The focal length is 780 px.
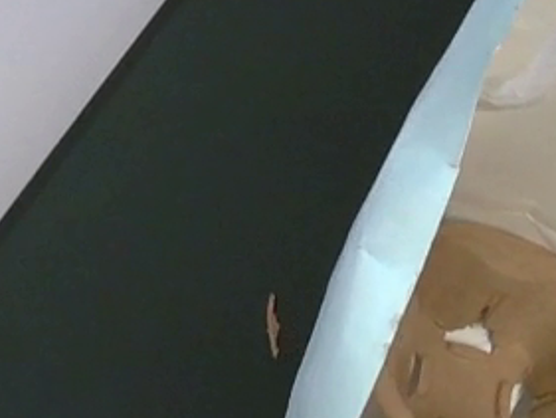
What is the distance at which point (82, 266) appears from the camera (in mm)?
545

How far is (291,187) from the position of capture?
497 millimetres

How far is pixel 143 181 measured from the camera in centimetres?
55.5

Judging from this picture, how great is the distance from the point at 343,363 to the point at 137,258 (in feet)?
1.486

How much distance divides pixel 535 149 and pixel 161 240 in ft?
1.039

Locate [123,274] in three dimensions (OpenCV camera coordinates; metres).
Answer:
(-0.104, 0.045, 0.525)

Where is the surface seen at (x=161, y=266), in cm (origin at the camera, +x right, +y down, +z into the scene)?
(-7.7, 3.8, 51.4)

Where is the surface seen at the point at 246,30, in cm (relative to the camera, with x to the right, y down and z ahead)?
(-2.3, -13.0, 57.8)

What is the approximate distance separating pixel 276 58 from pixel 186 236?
14.2 cm

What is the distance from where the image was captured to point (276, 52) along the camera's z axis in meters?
0.555

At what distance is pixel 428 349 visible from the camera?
325 millimetres

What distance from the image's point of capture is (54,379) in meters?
0.511

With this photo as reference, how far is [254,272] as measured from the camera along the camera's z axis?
1.577 ft

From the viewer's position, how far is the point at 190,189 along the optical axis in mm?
532

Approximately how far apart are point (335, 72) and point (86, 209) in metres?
0.205

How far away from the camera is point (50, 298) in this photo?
0.545 metres

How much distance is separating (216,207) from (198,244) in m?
0.028
